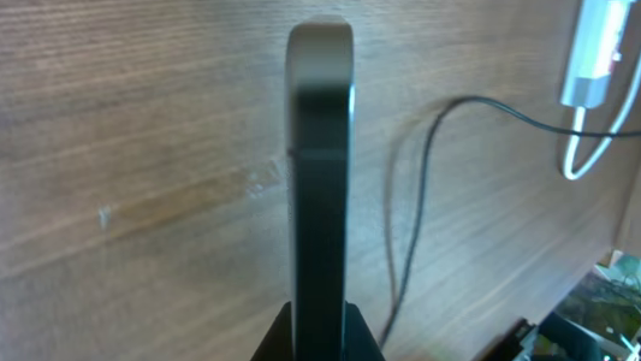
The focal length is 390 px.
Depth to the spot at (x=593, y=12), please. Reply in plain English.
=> In this image, the depth of the spot at (x=593, y=12) is roughly 35.9 centimeters.
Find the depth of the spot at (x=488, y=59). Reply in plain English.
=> In this image, the depth of the spot at (x=488, y=59) is roughly 29.4 centimeters.
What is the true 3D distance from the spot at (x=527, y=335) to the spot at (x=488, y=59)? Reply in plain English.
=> A straight line from the spot at (x=527, y=335) to the spot at (x=488, y=59) would be 42.0 centimeters long.
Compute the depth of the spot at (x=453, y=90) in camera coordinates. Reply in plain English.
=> The estimated depth of the spot at (x=453, y=90) from the camera is 27.9 centimeters.
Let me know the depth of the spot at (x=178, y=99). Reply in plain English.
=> The distance between the lens and the spot at (x=178, y=99) is 16.2 centimeters.
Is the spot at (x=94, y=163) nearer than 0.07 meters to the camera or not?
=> no
